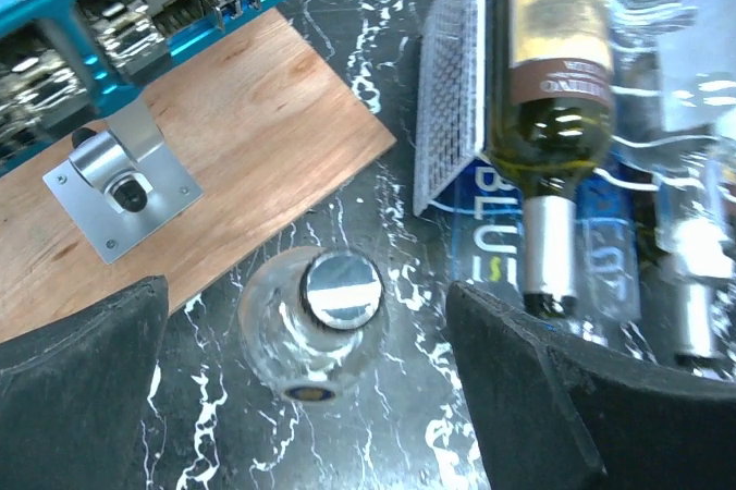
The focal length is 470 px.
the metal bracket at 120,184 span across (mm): 100
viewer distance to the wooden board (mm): 430
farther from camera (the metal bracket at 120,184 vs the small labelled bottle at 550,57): metal bracket
